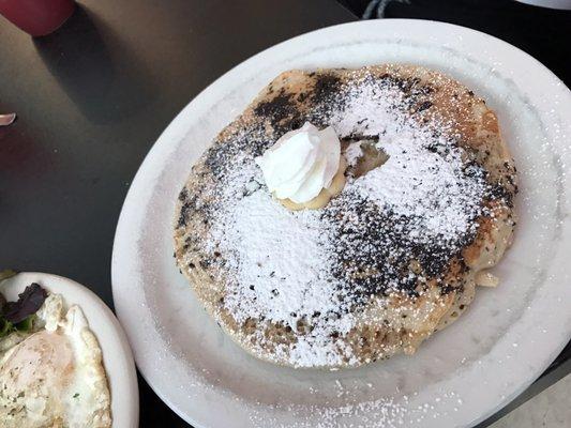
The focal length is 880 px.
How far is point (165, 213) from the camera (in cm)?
59.5
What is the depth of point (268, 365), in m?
0.513
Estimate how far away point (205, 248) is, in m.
0.546
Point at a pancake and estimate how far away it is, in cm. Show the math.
Position in the image: (361, 231)
Edges: (200, 299), (499, 135)
Span in the image = √((499 − 200)² + (299 − 135)²) = 341 px
True span ≈ 19.9 cm
Depth = focal length × true span / span in the image = 880 × 19.9 / 341 = 51.4 cm
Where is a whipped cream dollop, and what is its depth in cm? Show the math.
Position in the image: (301, 163)
Edges: (268, 187), (336, 136)
Span in the image = √((336 − 268)² + (187 − 136)²) = 85 px
True span ≈ 5.1 cm
Depth = focal length × true span / span in the image = 880 × 5.1 / 85 = 52.8 cm
